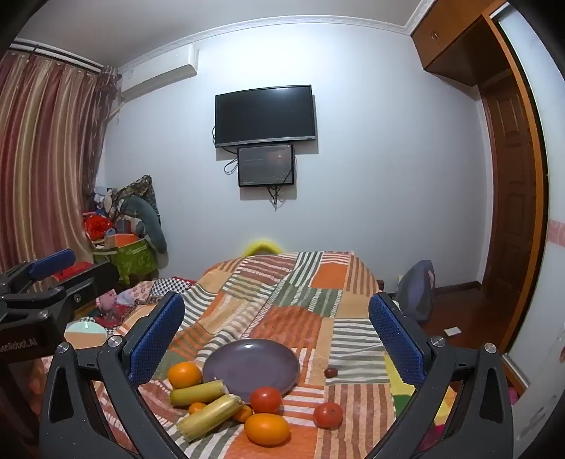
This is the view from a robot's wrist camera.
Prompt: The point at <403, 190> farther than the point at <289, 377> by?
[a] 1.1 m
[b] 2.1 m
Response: a

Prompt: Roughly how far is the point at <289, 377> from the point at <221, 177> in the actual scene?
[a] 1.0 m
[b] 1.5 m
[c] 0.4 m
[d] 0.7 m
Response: b

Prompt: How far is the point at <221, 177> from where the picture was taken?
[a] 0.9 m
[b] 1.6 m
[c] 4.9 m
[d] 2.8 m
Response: b

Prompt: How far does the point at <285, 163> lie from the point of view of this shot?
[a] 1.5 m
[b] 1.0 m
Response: a

